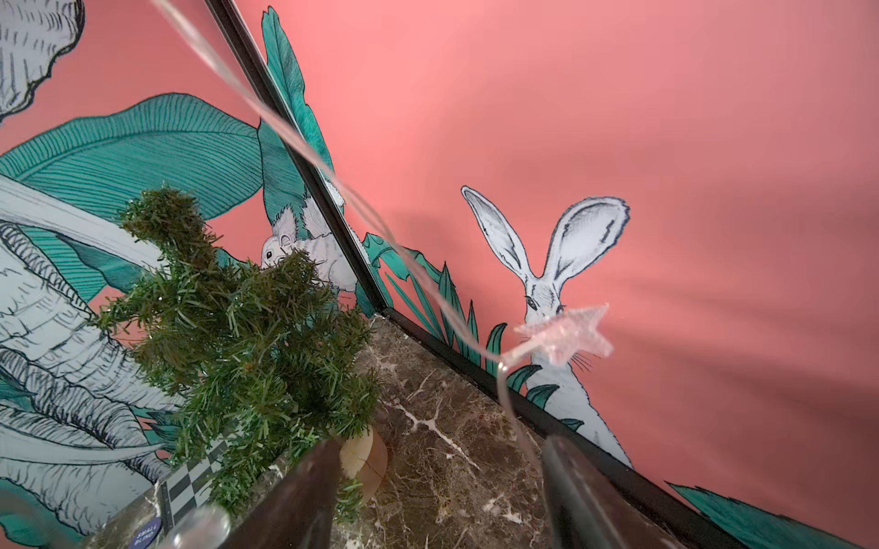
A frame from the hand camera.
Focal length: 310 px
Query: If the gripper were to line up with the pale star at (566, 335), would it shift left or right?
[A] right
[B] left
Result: A
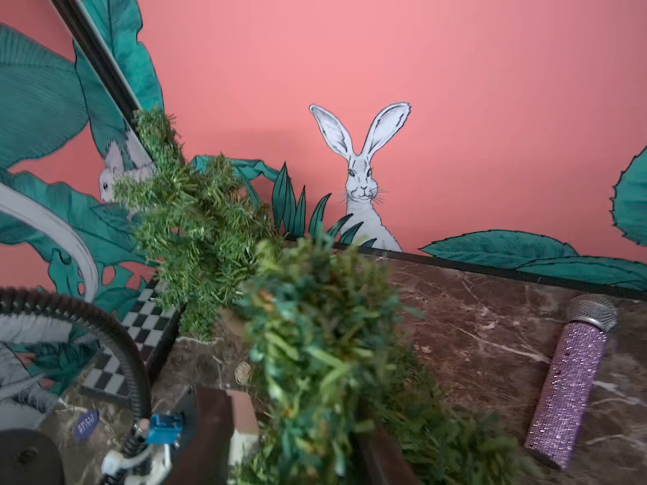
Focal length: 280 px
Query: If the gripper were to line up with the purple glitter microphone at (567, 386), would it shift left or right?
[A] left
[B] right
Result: B
